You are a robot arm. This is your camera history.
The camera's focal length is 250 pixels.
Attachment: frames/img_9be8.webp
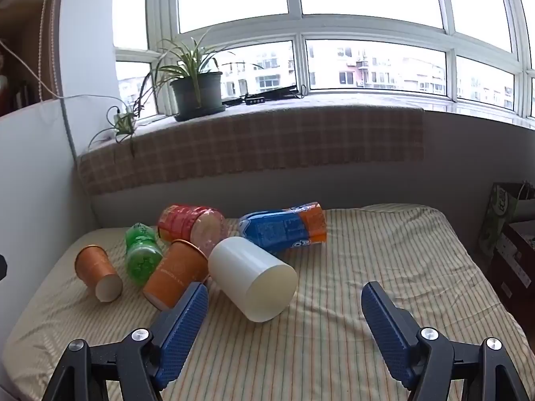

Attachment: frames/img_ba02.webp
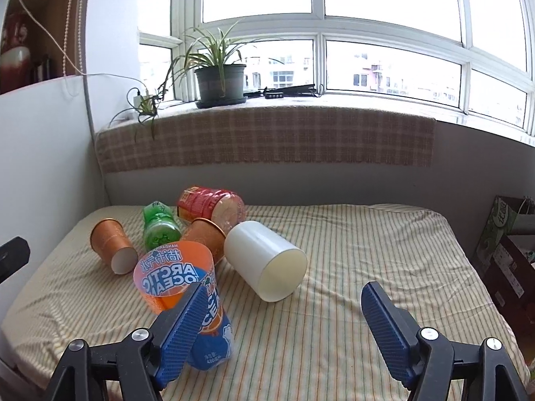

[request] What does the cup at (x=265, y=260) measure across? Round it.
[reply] 0.07 m
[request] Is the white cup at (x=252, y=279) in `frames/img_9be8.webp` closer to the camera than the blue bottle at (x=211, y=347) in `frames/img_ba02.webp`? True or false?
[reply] false
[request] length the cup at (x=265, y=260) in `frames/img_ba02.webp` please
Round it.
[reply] 0.11 m
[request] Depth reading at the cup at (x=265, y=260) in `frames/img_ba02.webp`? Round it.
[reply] 0.25 m
